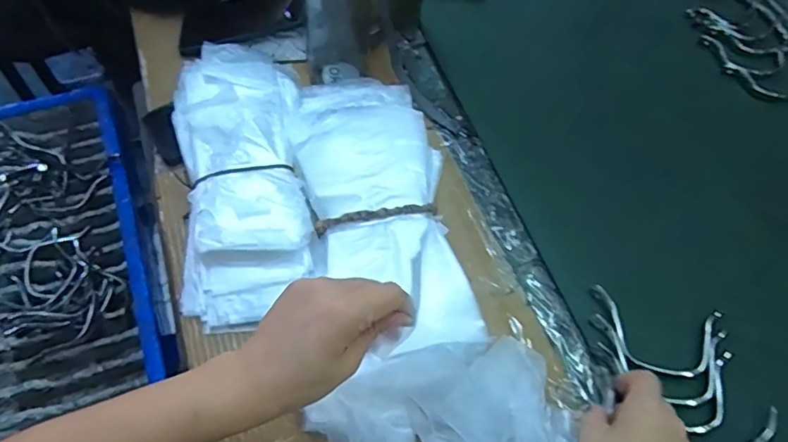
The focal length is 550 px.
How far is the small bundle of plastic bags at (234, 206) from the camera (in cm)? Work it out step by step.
Edge pixels: (236, 44), (251, 330)
Physical size: about 28.9 cm
Size in pixels = sqrt((251 - 236)^2 + (330 - 44)^2) = 286 px
Distance = focal length * physical size / size in pixels = 550 * 28.9 / 286 = 55.6 cm
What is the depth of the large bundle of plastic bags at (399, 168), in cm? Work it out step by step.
Edge pixels: (348, 82), (417, 349)
Physical size: about 27.4 cm
Size in pixels = sqrt((417 - 348)^2 + (349 - 82)^2) = 276 px
Distance = focal length * physical size / size in pixels = 550 * 27.4 / 276 = 54.6 cm
